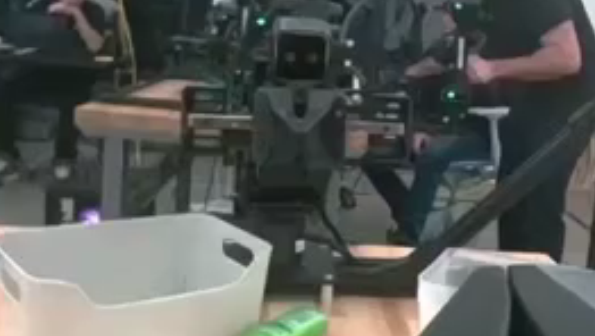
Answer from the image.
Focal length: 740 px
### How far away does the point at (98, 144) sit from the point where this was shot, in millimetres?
about 2186mm

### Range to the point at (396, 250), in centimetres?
about 88.6cm

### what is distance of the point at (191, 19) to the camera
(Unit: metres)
about 3.980m

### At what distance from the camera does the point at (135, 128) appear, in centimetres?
about 207.5cm

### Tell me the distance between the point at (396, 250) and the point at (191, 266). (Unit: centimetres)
about 25.8cm

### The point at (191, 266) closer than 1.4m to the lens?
yep

